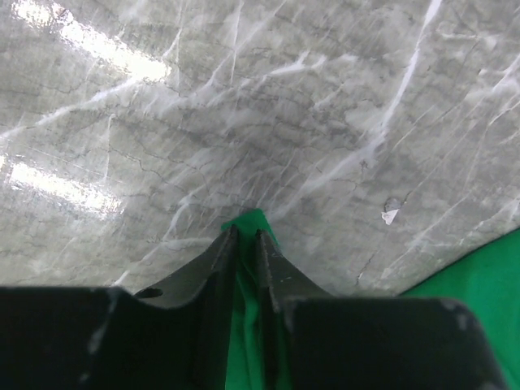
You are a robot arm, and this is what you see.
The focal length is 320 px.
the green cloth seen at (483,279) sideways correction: Right: 5.5 inches
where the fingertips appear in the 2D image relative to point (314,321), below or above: Above
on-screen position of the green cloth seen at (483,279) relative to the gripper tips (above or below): Below
